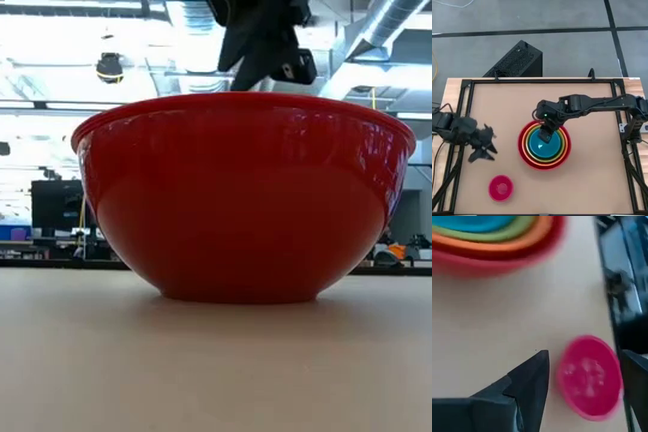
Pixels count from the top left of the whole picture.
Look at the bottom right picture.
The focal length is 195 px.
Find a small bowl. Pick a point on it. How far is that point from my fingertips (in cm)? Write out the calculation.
Where the fingertips would meet: at (584, 360), depth: about 11.0 cm
Small bowl: at (590, 381), depth: about 30.9 cm
Forward = object depth - fingertip depth = 30.9 - 11.0 = 19.9 cm
Right of the fingertips: about 2.7 cm
Down from the fingertips: about 6.9 cm
Total distance = sqrt(forward^2 + right^2 + down^2) = sqrt(19.9^2 + 2.7^2 + 6.9^2) = 21.2 cm
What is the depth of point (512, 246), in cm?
20.4
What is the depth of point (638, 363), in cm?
8.6
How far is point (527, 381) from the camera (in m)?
0.069
